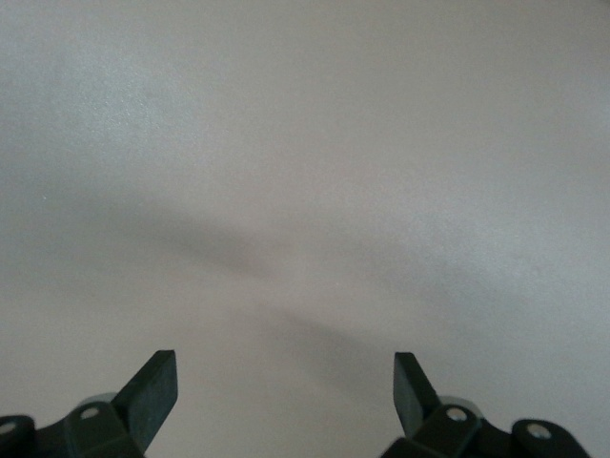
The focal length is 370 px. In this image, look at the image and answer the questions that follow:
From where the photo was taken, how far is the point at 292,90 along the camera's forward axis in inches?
9.75

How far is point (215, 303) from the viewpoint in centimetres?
26.5

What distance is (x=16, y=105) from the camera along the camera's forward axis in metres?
0.24

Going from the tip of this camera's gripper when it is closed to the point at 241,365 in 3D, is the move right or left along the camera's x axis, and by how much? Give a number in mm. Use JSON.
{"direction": "left", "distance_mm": 39}

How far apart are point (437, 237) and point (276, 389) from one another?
0.540 feet

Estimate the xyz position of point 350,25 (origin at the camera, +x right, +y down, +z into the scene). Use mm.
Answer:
(28, -138, 245)

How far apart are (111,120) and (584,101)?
33.0 centimetres

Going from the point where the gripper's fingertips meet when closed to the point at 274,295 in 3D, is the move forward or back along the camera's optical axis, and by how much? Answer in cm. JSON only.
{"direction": "forward", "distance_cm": 10.3}

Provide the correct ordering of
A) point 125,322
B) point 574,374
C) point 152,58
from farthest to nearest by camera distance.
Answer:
point 574,374 > point 125,322 > point 152,58

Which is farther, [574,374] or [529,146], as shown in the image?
[574,374]

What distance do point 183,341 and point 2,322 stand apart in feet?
0.41

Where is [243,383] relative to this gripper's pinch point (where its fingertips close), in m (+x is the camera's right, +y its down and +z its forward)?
(-0.038, 0.050, 0.111)

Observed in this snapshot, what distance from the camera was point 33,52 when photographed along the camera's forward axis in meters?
0.23

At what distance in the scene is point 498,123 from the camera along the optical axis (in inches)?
10.26

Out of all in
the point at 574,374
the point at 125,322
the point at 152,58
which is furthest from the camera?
the point at 574,374

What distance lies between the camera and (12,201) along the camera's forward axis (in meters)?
0.24

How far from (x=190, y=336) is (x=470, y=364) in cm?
21.4

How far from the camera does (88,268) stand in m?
0.26

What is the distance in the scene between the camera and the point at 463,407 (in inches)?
4.23

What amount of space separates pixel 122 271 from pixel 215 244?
68 mm

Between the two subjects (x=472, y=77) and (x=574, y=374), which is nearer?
(x=472, y=77)

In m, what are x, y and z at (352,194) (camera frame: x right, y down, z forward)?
(0.031, -0.027, 0.260)

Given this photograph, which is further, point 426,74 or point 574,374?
point 574,374

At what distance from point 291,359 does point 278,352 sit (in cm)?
1.1

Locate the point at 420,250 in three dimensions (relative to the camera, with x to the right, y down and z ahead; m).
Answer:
(0.082, 0.013, 0.270)

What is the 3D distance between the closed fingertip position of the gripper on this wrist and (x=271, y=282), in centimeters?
10.6

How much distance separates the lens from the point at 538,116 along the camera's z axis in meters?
0.26
